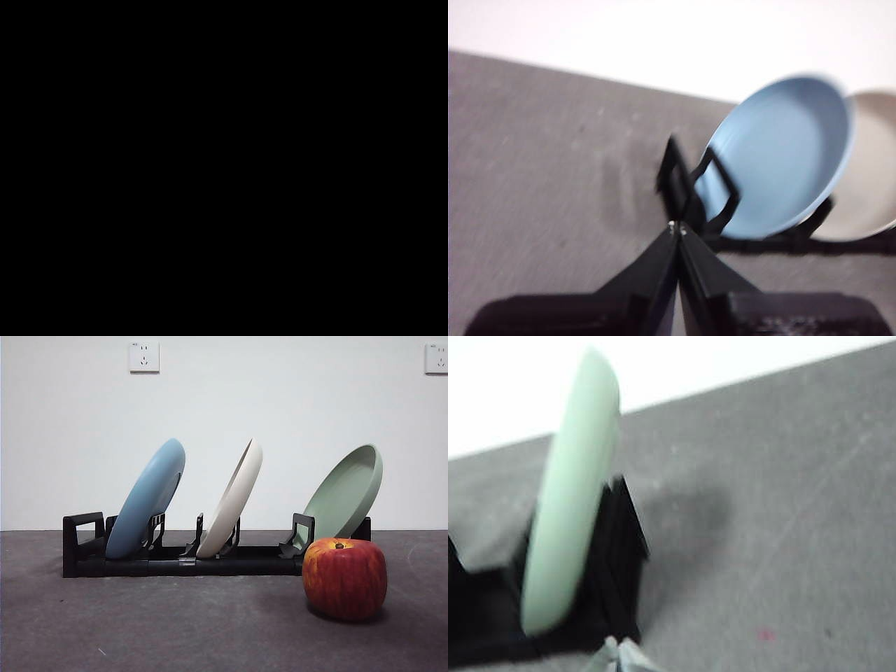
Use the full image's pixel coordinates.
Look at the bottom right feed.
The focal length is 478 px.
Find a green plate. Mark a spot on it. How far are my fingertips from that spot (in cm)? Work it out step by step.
Where the fingertips would meet: pixel (618, 654), depth: about 13.4 cm
Green plate: pixel (573, 484), depth: about 25.5 cm
Forward = object depth - fingertip depth = 25.5 - 13.4 = 12.1 cm
Right of the fingertips: about -2.4 cm
Down from the fingertips: about -6.7 cm
Total distance = sqrt(forward^2 + right^2 + down^2) = sqrt(12.1^2 + (-2.4)^2 + (-6.7)^2) = 14.0 cm
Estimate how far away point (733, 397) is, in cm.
66.2
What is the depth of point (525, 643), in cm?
35.3
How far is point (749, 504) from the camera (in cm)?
44.1
